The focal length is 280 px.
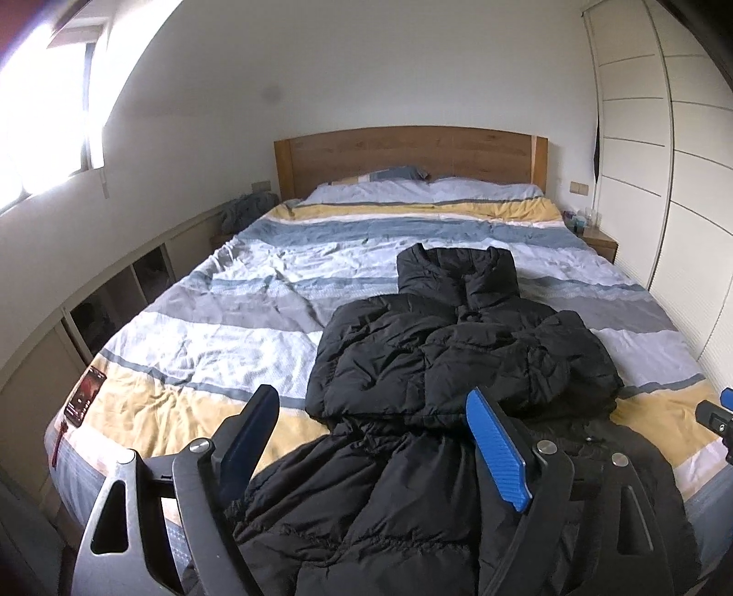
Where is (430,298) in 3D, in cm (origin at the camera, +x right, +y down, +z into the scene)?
(11.9, -3.0, 58.1)

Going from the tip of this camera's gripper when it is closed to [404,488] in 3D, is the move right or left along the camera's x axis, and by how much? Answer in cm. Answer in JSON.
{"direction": "right", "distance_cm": 3.1}

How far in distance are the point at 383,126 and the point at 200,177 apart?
1.26 metres

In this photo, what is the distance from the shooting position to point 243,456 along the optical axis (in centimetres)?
7.4

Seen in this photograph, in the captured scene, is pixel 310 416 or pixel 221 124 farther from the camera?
pixel 221 124

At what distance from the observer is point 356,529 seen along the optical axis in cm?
21.1

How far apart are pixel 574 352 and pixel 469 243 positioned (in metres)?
0.71

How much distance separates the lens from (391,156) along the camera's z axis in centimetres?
162.2

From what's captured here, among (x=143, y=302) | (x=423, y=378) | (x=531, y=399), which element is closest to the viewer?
(x=531, y=399)

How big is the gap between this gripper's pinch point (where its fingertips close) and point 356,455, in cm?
20.9

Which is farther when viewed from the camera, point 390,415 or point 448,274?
point 448,274

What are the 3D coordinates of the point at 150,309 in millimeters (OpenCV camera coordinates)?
(-657, -12, 647)

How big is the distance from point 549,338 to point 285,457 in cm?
41.7

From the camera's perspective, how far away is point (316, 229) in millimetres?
1241

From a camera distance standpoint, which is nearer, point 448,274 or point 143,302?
point 448,274

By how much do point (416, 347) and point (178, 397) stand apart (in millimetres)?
447

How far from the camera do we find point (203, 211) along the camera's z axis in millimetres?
1601

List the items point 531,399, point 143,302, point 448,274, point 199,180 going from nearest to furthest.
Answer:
point 531,399 → point 448,274 → point 143,302 → point 199,180

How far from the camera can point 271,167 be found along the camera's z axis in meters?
1.78

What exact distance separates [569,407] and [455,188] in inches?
56.23

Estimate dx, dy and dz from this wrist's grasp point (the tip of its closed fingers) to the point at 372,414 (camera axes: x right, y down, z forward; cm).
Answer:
(0.0, 8.7, 19.6)

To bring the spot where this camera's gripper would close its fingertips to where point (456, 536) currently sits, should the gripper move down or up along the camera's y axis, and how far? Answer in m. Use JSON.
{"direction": "down", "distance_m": 0.164}

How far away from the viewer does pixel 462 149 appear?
4.994ft

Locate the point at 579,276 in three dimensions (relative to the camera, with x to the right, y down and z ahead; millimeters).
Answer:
(672, -119, 739)

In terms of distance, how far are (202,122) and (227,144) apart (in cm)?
34.2

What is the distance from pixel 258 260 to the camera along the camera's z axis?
954 millimetres

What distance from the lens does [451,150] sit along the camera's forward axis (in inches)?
60.50
